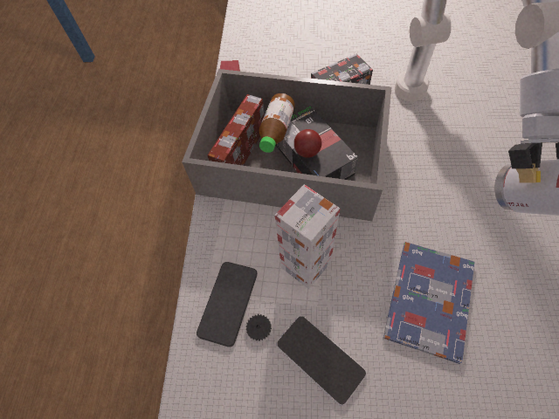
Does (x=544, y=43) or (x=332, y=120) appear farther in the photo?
(x=332, y=120)

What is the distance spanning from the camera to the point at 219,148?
79.1cm

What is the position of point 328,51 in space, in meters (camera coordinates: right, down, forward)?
(0.134, -0.428, 1.060)

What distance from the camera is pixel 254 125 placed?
2.834 ft

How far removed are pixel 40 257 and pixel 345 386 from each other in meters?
1.622

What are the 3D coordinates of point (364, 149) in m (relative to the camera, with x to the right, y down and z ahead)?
(0.194, -0.136, 0.889)

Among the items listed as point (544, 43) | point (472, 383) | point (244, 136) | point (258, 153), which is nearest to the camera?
point (544, 43)

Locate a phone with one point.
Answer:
(321,360)

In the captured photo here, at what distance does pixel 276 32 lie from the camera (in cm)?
111.0

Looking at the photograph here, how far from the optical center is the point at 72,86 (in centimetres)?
229.0

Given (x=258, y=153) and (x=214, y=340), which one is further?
(x=258, y=153)

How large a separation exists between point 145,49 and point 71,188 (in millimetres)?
1033

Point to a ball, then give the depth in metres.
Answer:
(307, 143), 0.761 metres

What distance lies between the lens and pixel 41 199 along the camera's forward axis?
1.910 metres

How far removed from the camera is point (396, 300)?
2.328 feet

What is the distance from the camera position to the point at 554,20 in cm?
52.7

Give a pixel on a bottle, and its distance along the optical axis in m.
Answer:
(276, 121), 0.782 m

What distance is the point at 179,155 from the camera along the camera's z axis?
6.565 ft

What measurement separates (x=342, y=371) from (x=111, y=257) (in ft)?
4.523

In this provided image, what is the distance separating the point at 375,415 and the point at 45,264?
1632 millimetres
